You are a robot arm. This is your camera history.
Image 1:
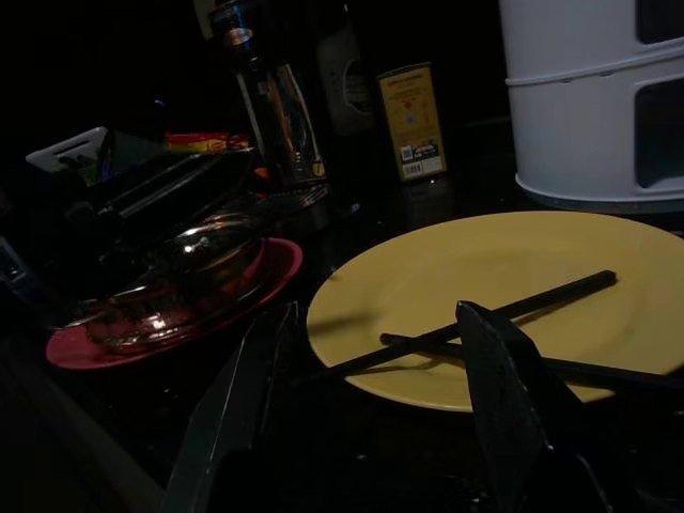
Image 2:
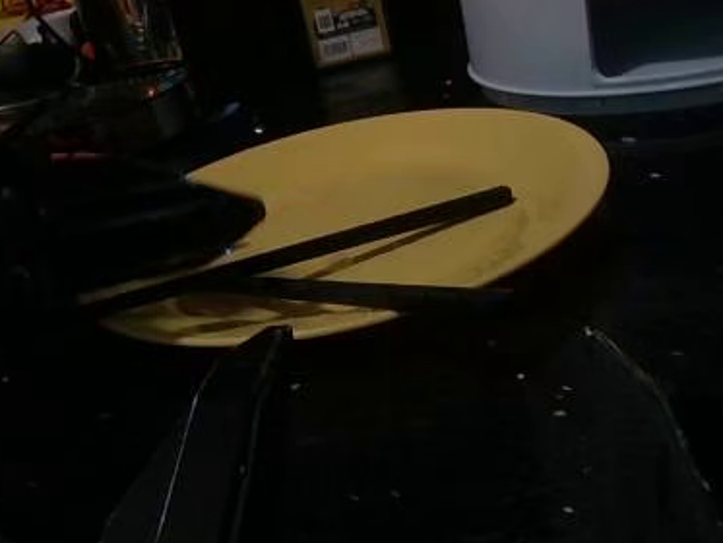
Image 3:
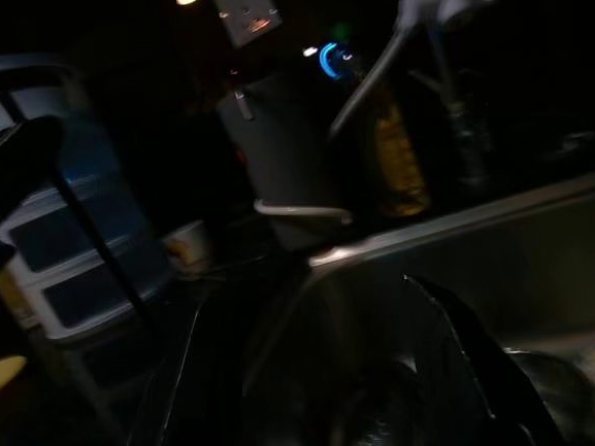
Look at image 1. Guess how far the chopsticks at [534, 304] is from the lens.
About 23.0 cm from the camera.
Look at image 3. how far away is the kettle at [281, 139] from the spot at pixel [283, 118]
They're about 2.7 cm apart.
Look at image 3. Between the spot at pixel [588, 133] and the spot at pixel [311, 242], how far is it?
It's about 37.0 cm.
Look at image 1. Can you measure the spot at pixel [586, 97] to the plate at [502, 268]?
Roughly 14.6 cm in a straight line.
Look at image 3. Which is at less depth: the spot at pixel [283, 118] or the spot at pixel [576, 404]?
Going with the spot at pixel [576, 404].
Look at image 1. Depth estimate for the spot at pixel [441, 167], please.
57.5 cm.
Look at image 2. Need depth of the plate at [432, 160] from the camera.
It's about 37.0 cm away.
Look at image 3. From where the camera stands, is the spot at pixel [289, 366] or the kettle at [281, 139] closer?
I'd say the spot at pixel [289, 366].
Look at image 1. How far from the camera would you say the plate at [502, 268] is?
That's 29.1 cm.
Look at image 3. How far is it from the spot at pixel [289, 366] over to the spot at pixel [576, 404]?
Looks like 27.1 cm.
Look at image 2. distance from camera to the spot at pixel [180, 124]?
The camera is 54.3 cm from the spot at pixel [180, 124].
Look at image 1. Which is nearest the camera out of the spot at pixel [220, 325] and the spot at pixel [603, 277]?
Should be the spot at pixel [603, 277].
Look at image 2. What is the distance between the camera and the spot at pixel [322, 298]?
Its depth is about 24.0 cm.
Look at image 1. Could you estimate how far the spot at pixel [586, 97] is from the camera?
Roughly 31.6 cm.
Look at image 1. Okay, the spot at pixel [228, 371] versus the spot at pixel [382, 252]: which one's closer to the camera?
That would be the spot at pixel [228, 371].
